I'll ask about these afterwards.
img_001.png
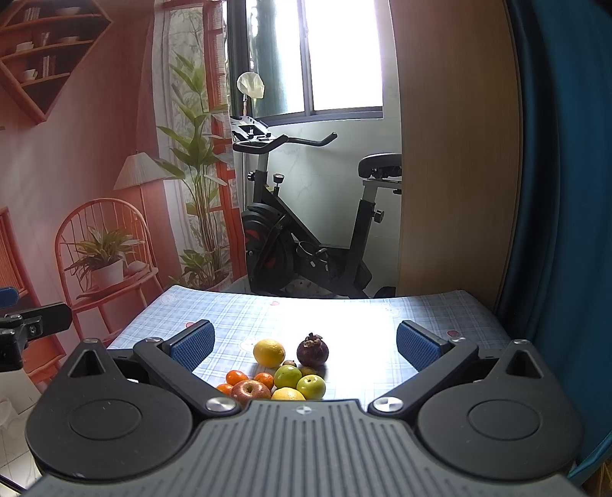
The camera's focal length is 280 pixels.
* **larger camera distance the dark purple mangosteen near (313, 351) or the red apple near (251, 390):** dark purple mangosteen
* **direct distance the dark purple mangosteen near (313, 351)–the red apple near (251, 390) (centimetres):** 13.3
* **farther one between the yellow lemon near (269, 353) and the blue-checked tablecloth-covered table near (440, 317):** blue-checked tablecloth-covered table
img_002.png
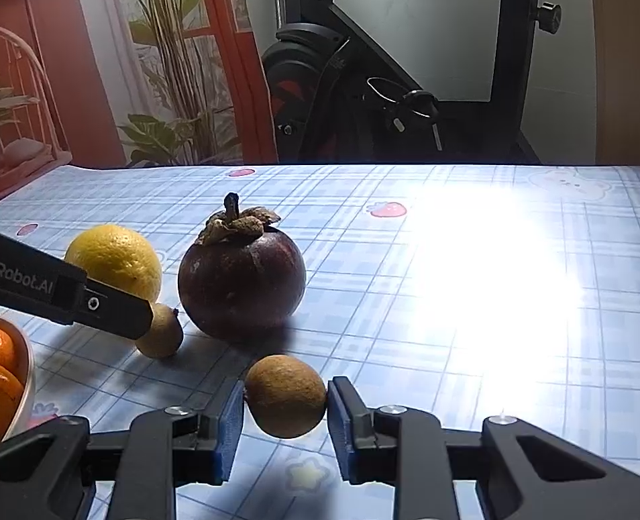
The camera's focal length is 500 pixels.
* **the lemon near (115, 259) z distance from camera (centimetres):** 23.7
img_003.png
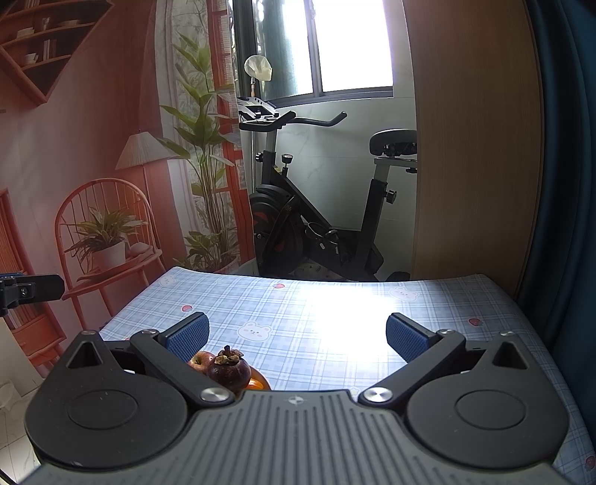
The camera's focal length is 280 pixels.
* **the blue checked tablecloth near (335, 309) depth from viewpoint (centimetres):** 54.8
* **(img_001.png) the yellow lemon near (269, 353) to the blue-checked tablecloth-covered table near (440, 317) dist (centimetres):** 39.3
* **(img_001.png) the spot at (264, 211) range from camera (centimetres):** 141.4
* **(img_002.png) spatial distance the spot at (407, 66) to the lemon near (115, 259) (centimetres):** 119.6
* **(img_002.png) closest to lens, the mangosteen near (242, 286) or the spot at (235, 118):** mangosteen near (242, 286)
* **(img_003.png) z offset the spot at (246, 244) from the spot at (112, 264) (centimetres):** 50.9
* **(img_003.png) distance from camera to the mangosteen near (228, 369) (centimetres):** 31.2
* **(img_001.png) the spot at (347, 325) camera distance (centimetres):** 61.8
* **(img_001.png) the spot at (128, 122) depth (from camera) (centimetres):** 83.4
